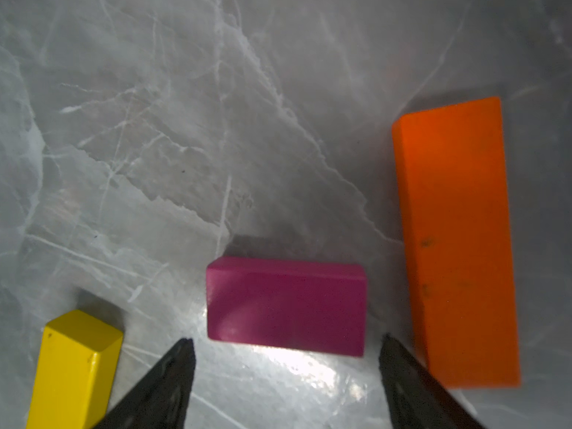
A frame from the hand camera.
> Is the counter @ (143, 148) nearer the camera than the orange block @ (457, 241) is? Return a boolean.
false
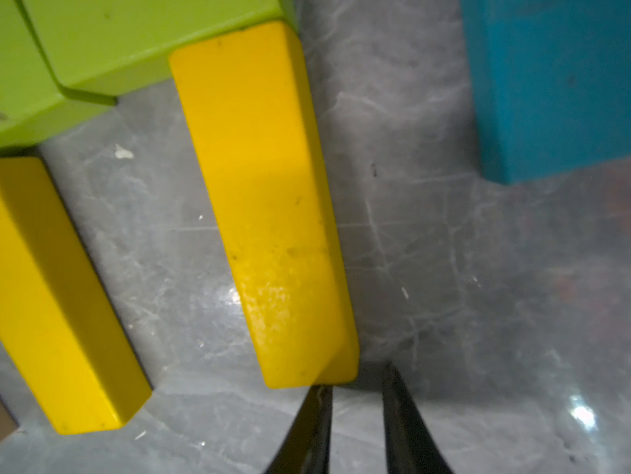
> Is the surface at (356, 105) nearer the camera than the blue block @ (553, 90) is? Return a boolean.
false
